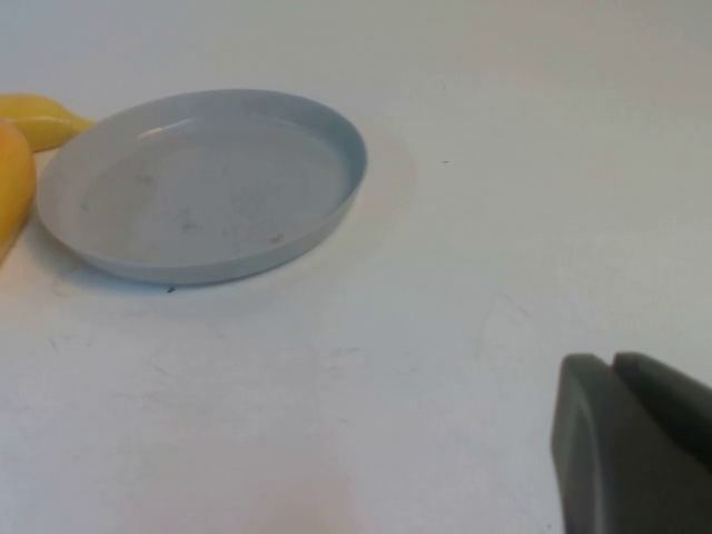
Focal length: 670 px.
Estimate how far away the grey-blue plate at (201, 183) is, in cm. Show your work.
Actual span: about 19.1 cm
Edge pixels: (36, 210), (366, 166)
Apparent span = sqrt((366 - 36)^2 + (210 - 166)^2) = 333 px
Distance = focal length * actual span / apparent span = 670 * 19.1 / 333 = 38.4 cm
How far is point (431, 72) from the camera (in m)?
0.544
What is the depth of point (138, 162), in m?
0.438
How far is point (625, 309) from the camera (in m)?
0.334
